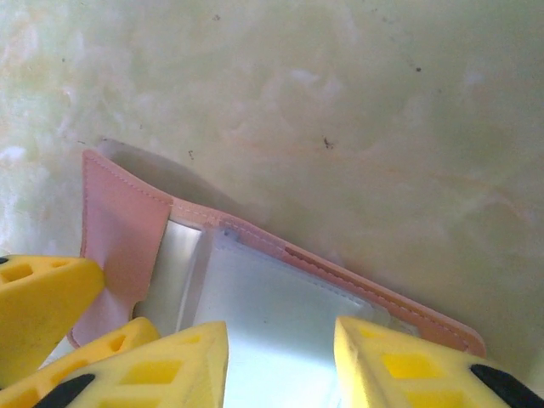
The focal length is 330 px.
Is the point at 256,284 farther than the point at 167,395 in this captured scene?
Yes

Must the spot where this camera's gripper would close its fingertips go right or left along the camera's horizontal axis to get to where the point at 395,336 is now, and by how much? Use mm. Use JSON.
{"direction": "right", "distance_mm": 27}

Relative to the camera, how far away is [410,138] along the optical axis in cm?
8.8

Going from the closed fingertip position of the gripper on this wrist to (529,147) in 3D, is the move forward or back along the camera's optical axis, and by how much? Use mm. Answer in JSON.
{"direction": "back", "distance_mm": 17}

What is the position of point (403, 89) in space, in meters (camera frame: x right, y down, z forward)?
(0.034, -0.031, 0.088)

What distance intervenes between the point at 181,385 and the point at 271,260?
0.173ft

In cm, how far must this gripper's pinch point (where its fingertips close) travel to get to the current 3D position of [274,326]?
1.5

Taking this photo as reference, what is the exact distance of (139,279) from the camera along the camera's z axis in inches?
5.27

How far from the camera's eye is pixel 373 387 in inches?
2.32

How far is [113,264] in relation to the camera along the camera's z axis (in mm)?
143

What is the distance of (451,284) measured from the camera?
0.09 meters

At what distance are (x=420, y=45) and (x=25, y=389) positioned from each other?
0.14 metres

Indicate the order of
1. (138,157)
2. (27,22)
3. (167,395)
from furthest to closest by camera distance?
(27,22)
(138,157)
(167,395)

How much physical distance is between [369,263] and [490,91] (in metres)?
0.05

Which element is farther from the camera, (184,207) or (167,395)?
(184,207)

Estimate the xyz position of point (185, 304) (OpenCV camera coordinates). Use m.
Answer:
(-0.033, 0.038, 0.124)

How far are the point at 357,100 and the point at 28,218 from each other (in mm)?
189

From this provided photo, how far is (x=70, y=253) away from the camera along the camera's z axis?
0.17 m

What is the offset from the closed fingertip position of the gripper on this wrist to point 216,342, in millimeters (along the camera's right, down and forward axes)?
(-16, -3, -13)

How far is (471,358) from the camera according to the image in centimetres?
6.6

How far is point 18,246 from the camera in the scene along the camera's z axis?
0.19 m

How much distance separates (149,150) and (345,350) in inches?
4.10

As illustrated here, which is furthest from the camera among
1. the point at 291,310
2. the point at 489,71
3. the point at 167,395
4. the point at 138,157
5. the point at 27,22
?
the point at 27,22

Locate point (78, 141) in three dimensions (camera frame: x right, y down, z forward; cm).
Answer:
(-9.3, -3.0, 15.5)

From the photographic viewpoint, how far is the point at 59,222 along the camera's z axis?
16.9cm

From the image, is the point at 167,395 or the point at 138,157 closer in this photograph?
the point at 167,395

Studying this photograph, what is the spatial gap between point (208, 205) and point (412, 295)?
7.4 cm
